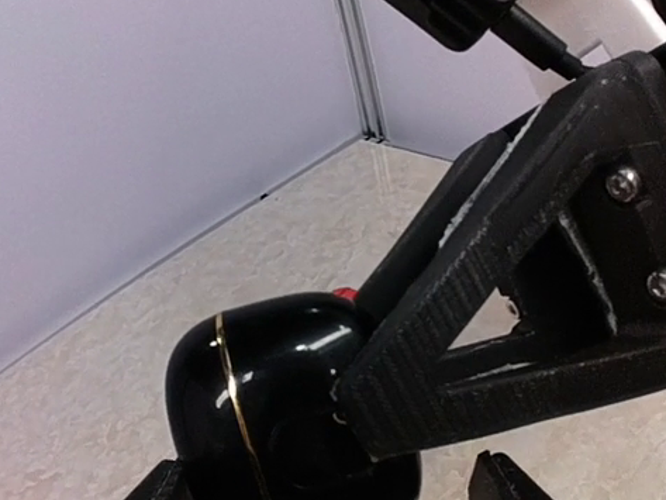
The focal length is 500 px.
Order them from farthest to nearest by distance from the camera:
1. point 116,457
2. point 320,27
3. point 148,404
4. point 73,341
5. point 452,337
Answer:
point 320,27 > point 73,341 > point 148,404 > point 116,457 > point 452,337

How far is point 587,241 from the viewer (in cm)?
8.8

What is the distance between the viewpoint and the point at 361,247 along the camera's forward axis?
0.584 meters

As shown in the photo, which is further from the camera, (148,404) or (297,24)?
(297,24)

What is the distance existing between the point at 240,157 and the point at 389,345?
69.0 centimetres

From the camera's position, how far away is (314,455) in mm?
86

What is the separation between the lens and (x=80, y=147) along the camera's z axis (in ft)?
1.852

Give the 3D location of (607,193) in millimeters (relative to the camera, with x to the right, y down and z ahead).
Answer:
(50, -10, 80)

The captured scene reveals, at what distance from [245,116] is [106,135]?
21.4 centimetres

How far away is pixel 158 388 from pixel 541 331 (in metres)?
0.449

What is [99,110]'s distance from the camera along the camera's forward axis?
1.851 ft

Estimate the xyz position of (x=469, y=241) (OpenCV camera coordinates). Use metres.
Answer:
(0.022, -0.001, 0.077)

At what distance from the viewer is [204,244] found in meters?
0.671

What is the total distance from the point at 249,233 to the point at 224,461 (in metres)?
0.593

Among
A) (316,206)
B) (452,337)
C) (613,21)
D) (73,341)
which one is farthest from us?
(316,206)

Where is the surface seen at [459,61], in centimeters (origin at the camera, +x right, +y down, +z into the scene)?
(18.6, -27.4, 67.5)

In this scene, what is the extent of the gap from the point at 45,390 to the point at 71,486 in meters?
0.154

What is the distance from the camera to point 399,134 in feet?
2.835

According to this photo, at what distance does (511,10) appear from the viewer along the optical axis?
10.5 cm

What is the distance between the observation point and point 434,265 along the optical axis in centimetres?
8.0

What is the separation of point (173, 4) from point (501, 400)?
0.657 meters

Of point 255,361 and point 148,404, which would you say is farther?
point 148,404

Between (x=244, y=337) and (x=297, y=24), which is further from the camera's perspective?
(x=297, y=24)
